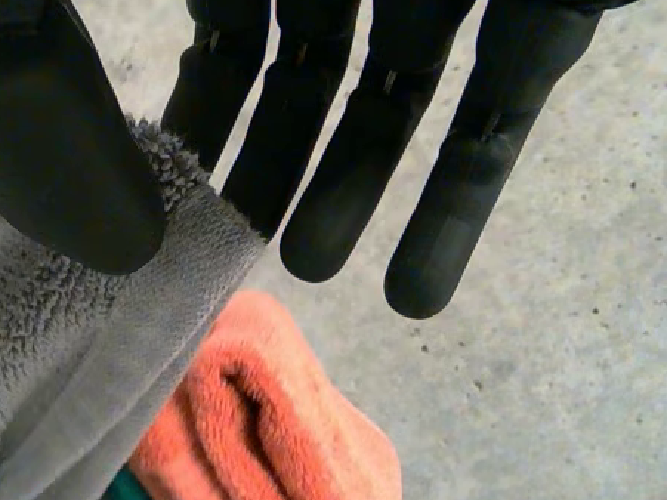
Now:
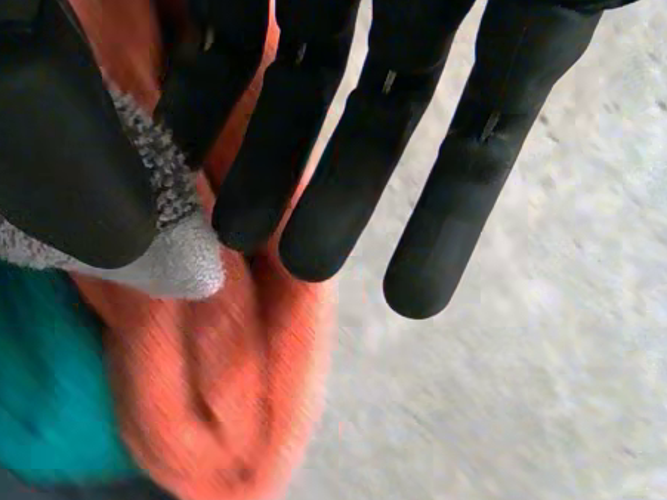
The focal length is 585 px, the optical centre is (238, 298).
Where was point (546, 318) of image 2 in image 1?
[613, 488]
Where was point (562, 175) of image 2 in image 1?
[617, 359]
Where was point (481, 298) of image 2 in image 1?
[546, 466]
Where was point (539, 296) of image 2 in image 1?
[603, 467]
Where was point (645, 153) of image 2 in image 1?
out of view
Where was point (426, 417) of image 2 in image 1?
out of view
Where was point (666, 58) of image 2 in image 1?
out of view
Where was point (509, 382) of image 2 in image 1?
out of view
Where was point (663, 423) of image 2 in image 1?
out of view
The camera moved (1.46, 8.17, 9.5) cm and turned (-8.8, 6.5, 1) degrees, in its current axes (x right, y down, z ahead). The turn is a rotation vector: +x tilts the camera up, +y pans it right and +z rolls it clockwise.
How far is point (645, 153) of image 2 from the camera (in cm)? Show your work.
In image 1: out of view, so can't triangulate
Estimated depth ~ 56.1 cm
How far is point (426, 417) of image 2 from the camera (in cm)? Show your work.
In image 1: out of view, so can't triangulate
Estimated depth ~ 70.4 cm
